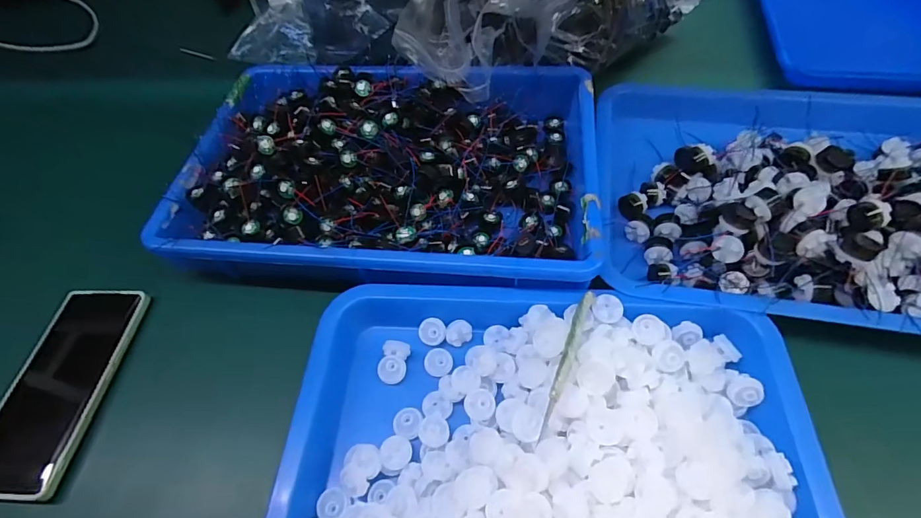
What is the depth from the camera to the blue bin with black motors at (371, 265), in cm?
40.3
